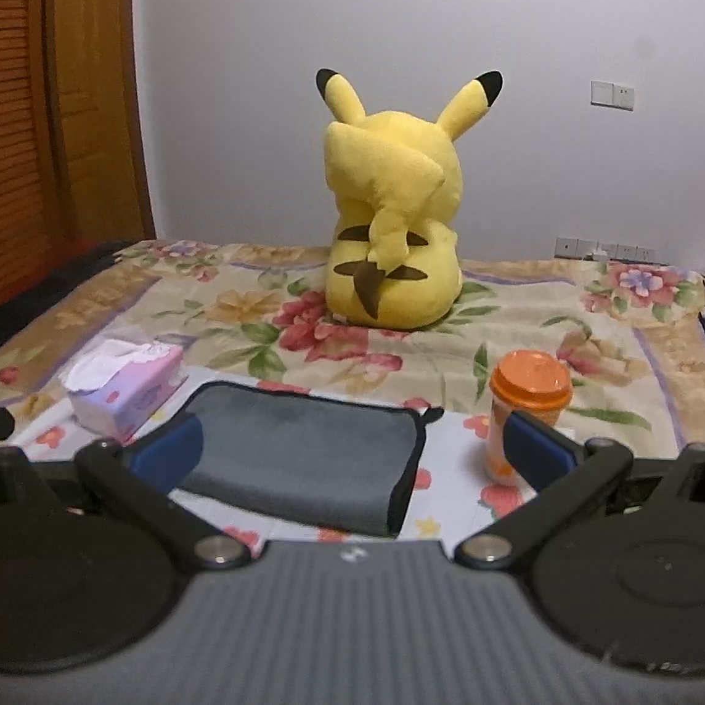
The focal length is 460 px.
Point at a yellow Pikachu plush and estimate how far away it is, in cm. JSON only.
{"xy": [392, 166], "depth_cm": 65.2}
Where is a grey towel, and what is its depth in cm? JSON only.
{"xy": [286, 456], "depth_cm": 47.3}
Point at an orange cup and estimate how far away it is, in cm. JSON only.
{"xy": [529, 381], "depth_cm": 39.0}
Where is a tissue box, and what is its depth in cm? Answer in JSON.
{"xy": [111, 411], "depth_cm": 47.3}
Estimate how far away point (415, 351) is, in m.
0.71
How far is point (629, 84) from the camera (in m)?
1.28
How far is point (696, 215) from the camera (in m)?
1.40
